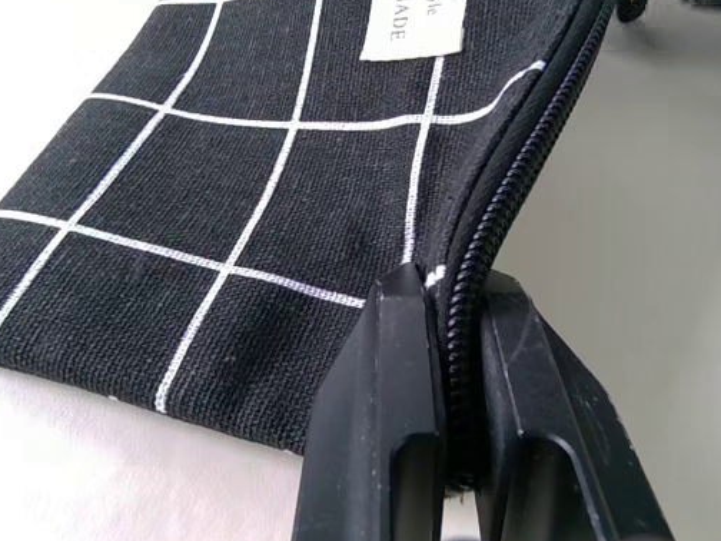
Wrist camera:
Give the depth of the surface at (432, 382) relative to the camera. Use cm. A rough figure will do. I'd say 6 cm.
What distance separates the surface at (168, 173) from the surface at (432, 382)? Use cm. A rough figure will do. That's roughly 10 cm.
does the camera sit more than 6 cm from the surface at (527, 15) yes
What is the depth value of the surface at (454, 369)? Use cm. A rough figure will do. 7 cm or so.
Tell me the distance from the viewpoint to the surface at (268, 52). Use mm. Maybe 153 mm.
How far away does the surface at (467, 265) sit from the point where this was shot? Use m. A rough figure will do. That's 0.07 m.
